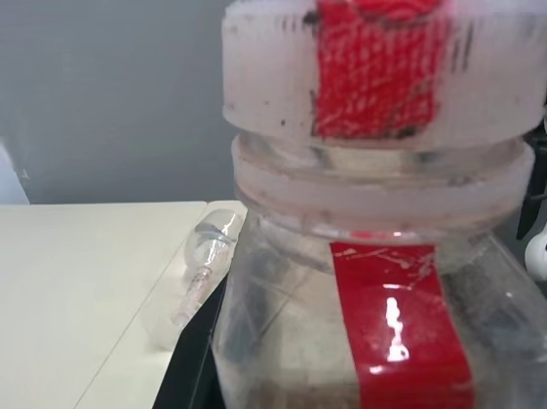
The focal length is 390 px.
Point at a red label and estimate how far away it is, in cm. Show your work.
Location: (382, 48)
Edges: (318, 59), (441, 60)
Span in the image = sqrt((441 - 318)**2 + (60 - 59)**2) = 123 px
Actual span ~ 2.1 cm
Distance = focal length * actual span / span in the image = 390 * 2.1 / 123 = 6.7 cm
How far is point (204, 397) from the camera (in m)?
0.061
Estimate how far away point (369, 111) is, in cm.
6.9
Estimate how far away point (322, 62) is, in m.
0.068
